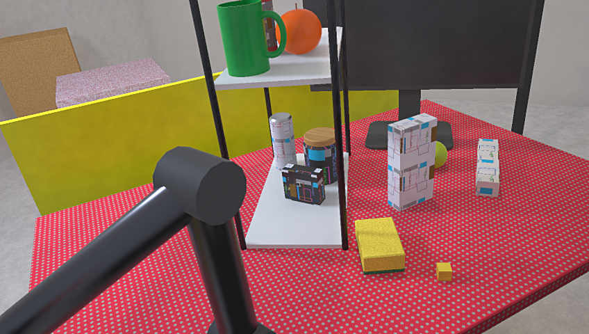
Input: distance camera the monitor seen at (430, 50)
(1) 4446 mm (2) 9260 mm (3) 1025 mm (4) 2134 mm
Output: 3
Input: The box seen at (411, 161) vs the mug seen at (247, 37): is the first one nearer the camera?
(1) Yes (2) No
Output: 2
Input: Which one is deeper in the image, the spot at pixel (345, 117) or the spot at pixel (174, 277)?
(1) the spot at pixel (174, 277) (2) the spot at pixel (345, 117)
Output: 2
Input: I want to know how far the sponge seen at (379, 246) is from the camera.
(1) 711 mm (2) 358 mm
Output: 1
